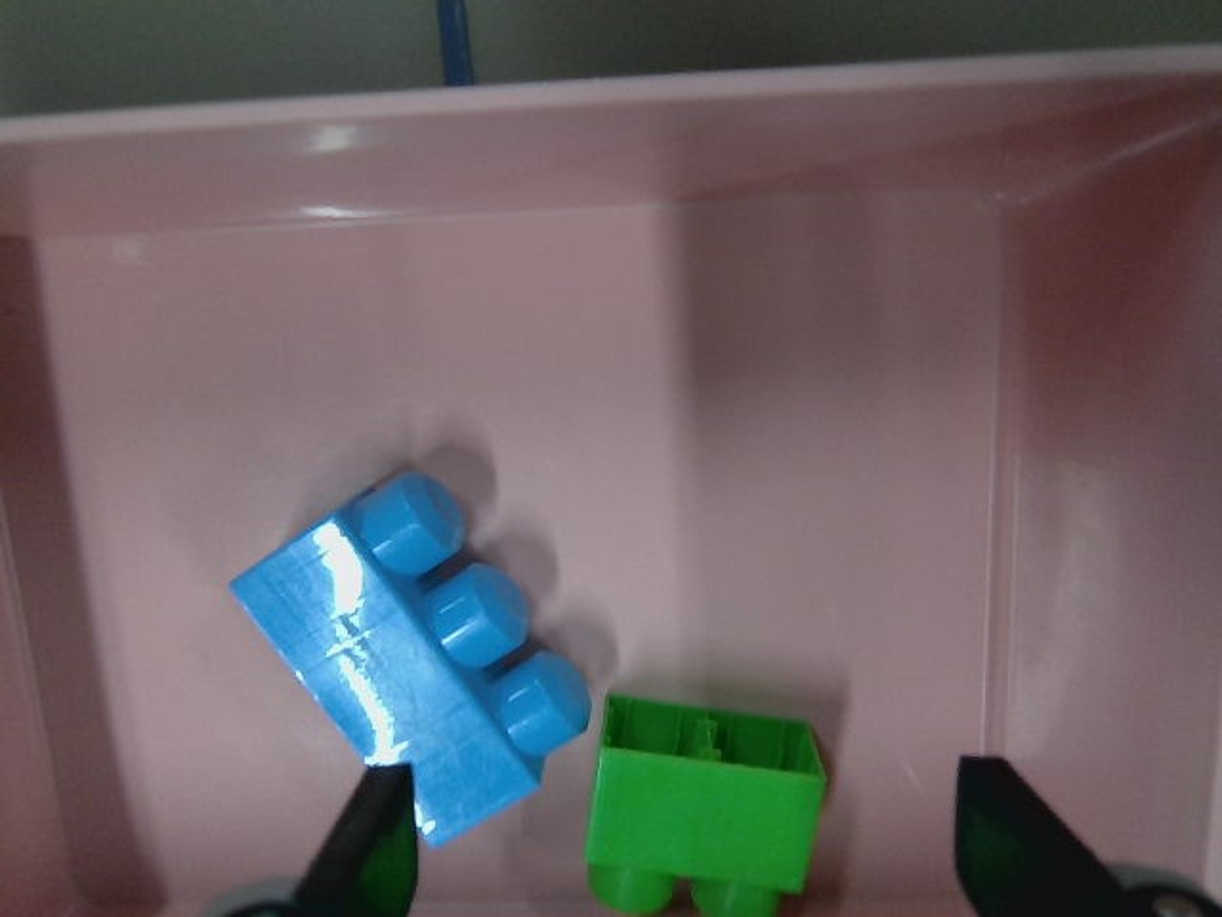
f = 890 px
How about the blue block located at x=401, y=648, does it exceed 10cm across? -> no
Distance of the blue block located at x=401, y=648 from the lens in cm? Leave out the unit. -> 24.3
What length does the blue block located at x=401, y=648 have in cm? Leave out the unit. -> 9.5
